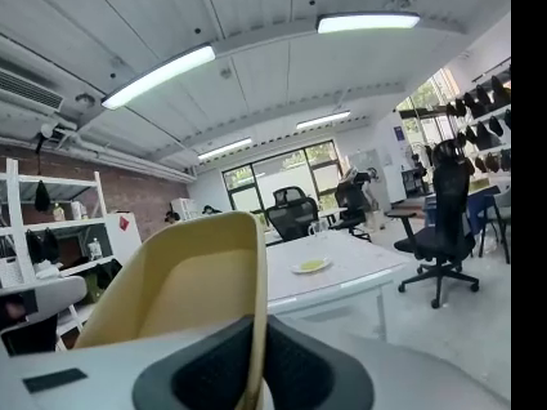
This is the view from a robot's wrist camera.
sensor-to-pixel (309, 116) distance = 4.36 meters
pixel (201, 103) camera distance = 2.92 meters
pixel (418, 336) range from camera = 1.00 meters
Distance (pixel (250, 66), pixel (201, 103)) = 0.99 meters
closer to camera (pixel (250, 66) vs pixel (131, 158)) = pixel (250, 66)
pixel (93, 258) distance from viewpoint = 1.69 meters
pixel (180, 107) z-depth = 2.83 meters
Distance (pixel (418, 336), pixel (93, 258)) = 3.07 meters
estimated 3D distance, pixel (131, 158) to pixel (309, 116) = 3.88 meters
